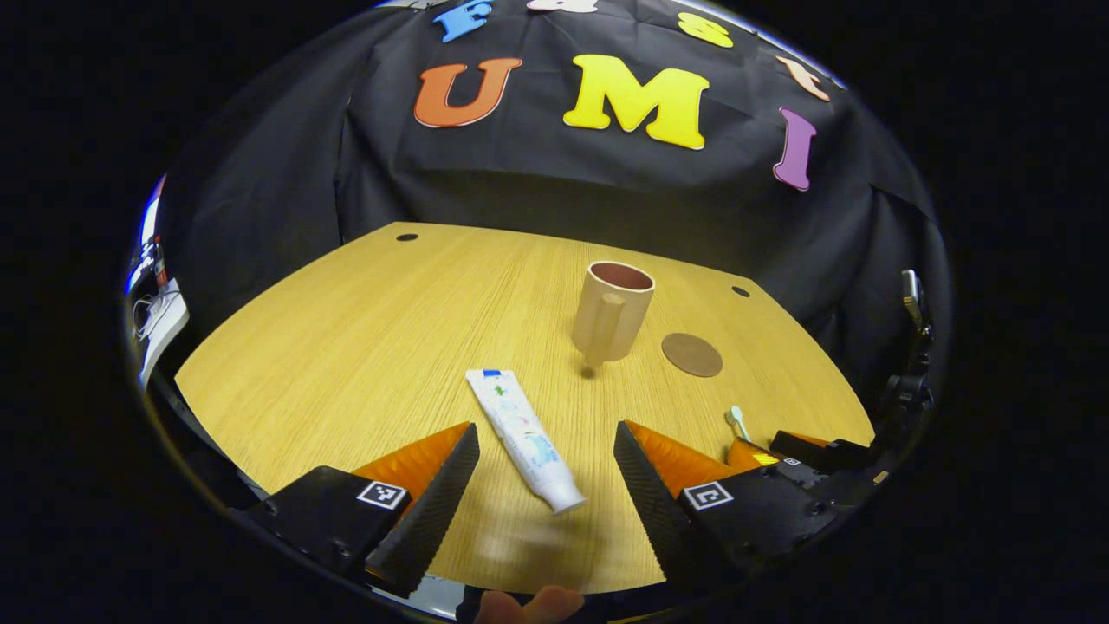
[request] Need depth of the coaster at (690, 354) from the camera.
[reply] 331 mm.
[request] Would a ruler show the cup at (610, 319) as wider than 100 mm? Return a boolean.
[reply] False
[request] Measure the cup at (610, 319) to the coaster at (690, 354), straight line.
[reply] 172 mm.
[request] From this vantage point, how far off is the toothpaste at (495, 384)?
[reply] 230 mm.
